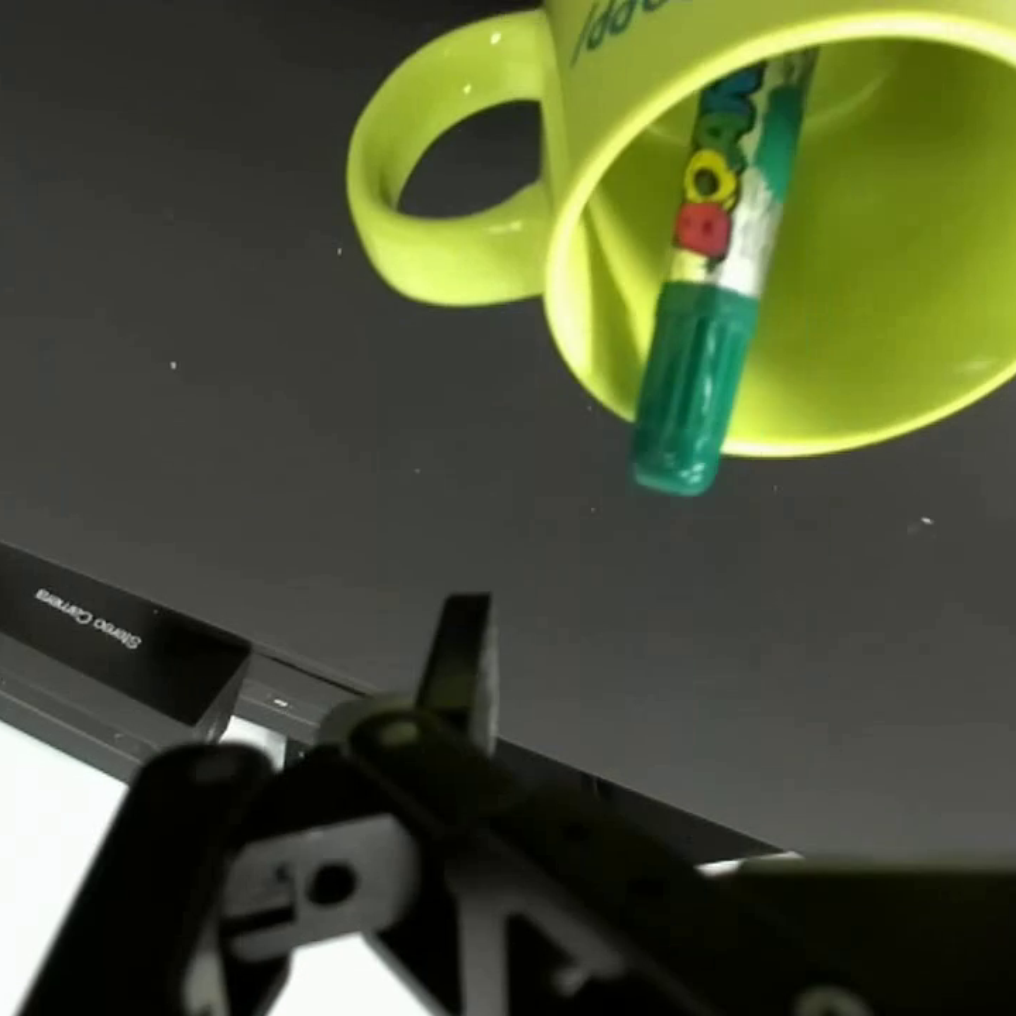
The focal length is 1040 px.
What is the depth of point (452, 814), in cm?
9.7
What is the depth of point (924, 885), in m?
0.09
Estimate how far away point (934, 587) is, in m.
0.42
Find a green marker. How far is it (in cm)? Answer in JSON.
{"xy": [752, 103], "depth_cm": 15.5}
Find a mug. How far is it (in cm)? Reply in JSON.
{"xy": [947, 237], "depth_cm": 18.3}
